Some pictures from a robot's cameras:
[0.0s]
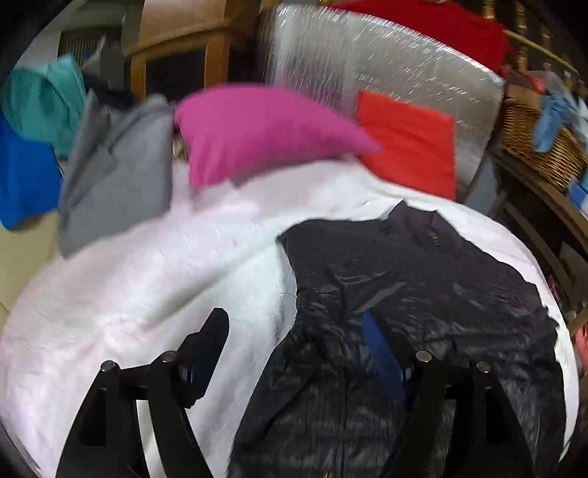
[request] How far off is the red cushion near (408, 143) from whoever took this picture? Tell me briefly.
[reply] It's 61.7 centimeters away.
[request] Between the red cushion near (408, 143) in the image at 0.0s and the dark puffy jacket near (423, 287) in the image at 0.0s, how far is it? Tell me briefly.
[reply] It comes to 60.5 centimeters.
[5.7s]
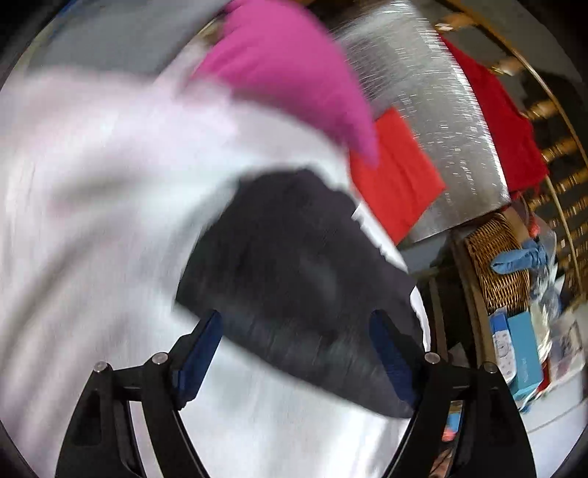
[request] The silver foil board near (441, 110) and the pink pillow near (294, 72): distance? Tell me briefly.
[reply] Roughly 71.8 centimeters in a straight line.
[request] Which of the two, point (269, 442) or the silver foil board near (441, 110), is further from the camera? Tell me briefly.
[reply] The silver foil board near (441, 110), I'd say.
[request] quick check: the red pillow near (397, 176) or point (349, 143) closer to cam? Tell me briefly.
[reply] Point (349, 143) is closest.
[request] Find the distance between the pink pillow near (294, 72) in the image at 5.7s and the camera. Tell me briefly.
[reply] Estimated at 22.2 centimeters.
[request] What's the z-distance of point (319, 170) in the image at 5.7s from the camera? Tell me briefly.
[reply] 40.7 centimeters or so.
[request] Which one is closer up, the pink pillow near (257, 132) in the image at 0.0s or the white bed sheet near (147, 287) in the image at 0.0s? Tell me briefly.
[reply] The white bed sheet, it seems.
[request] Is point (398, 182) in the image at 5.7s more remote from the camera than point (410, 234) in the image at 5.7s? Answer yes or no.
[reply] no
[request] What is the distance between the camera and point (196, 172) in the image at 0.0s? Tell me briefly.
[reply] Depth: 29.7 centimeters.
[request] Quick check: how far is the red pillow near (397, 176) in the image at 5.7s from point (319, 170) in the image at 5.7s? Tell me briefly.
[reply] They're about 42.3 centimeters apart.
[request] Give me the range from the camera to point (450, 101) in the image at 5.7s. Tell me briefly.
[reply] It's about 53.5 centimeters away.
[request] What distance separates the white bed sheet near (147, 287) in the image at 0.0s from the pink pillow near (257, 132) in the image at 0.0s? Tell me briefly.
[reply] My estimate is 27.2 centimeters.
